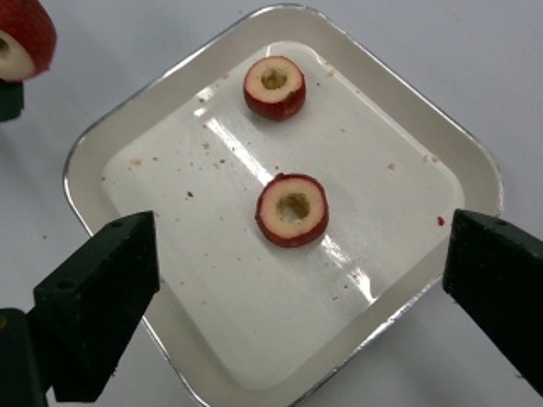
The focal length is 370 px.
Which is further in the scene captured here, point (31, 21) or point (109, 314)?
point (31, 21)

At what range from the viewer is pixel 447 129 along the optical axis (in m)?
0.158

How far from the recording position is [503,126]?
0.173 metres

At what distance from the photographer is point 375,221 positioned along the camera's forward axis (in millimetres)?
161

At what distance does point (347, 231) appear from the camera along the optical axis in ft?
0.529

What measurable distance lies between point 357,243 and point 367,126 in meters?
0.058

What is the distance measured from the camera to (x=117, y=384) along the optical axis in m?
0.152

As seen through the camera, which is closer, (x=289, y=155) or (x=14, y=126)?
(x=289, y=155)

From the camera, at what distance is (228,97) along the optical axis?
0.191 metres

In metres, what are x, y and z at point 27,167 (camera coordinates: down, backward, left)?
(-0.019, -0.193, 0.129)

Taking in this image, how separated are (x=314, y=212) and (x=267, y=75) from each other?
7.3cm

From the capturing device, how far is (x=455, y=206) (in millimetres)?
160

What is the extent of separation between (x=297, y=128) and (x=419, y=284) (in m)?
0.090

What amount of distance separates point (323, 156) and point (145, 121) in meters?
0.091

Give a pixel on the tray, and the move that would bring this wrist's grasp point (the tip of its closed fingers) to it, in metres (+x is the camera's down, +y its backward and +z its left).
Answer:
(452, 170), offset (-0.021, -0.051, -0.073)

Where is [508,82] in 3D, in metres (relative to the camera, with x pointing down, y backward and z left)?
(-0.059, -0.180, -0.116)

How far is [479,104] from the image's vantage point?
178 mm

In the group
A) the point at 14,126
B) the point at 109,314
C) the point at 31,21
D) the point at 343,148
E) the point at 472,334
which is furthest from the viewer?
the point at 14,126
